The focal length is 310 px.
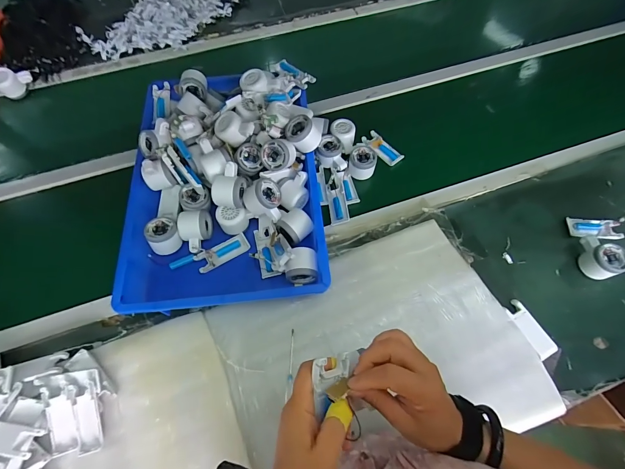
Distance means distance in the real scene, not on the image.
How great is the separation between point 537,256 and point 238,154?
624 millimetres

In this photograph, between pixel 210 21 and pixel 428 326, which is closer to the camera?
pixel 428 326

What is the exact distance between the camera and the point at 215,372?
1.738ft

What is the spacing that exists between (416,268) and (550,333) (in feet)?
0.834

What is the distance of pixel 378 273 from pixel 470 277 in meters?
0.175

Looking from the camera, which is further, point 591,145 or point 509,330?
point 591,145

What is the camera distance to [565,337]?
554mm

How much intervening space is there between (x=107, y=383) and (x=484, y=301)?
0.664 meters

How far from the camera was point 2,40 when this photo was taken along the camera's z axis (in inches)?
34.26

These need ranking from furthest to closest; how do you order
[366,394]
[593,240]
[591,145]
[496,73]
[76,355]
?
[496,73] → [591,145] → [593,240] → [76,355] → [366,394]

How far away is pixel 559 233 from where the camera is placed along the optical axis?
651 mm

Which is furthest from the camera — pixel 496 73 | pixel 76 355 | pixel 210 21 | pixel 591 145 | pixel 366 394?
pixel 210 21

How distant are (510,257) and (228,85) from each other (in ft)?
2.454

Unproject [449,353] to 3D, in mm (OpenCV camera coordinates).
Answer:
(242, 210, 551)

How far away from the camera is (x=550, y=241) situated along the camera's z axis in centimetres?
64.2

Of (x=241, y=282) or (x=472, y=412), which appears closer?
(x=472, y=412)

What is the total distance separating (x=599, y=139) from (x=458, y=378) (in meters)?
0.640

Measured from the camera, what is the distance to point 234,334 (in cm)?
56.0

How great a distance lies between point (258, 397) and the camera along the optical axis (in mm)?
518

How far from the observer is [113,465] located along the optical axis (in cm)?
47.3

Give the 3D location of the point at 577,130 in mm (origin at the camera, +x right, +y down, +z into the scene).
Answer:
(991, -387, 1169)

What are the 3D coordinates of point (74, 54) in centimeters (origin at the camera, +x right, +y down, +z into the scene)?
(-66.8, -50.7, 88.0)

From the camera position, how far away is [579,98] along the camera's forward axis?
1150mm
